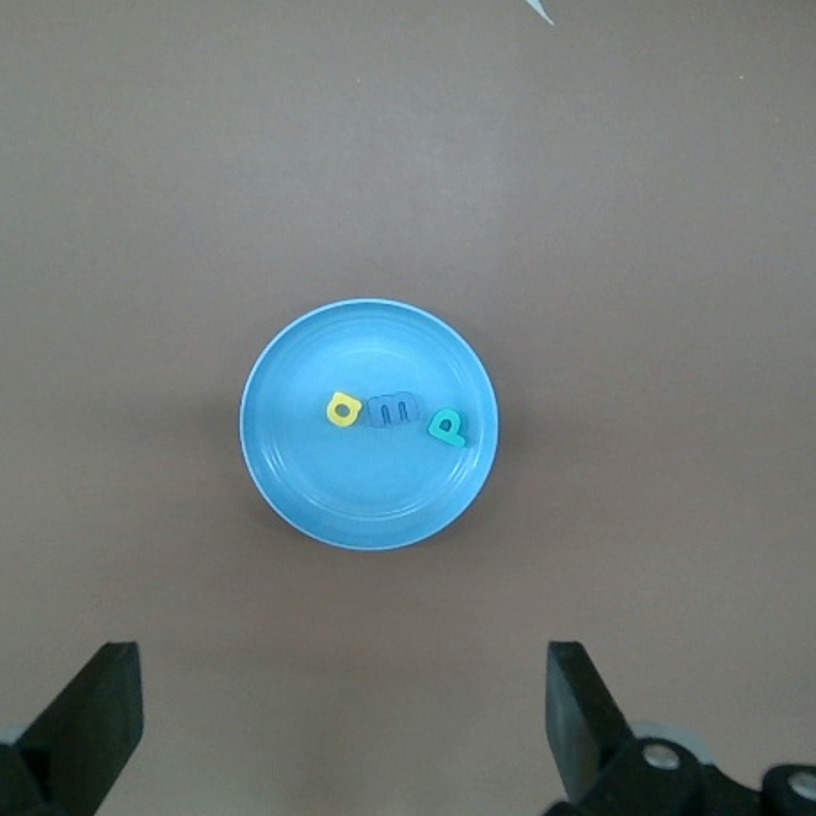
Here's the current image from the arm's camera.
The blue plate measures 19.6 cm across.
